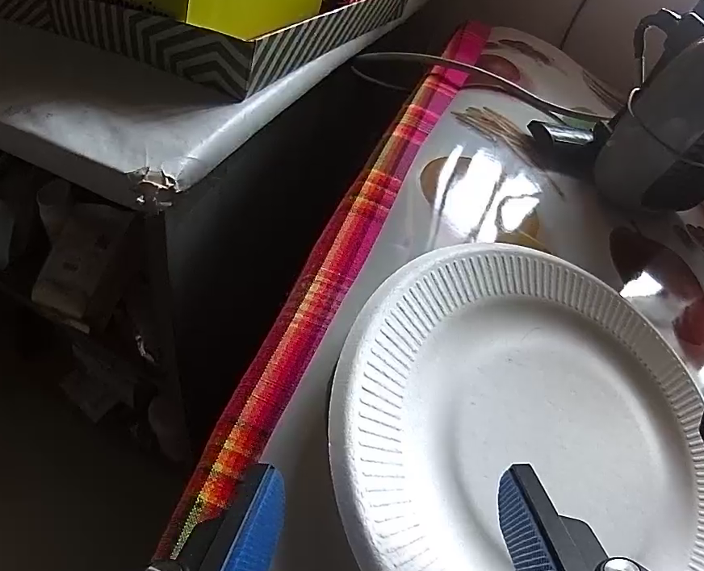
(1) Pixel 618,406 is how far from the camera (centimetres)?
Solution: 17.8 centimetres.
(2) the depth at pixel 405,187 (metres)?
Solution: 0.228 metres.
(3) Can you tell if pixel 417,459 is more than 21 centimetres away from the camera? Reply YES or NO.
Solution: NO.
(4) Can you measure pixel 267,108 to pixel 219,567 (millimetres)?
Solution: 244 millimetres.
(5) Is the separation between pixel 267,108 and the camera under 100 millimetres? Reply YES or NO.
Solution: NO.
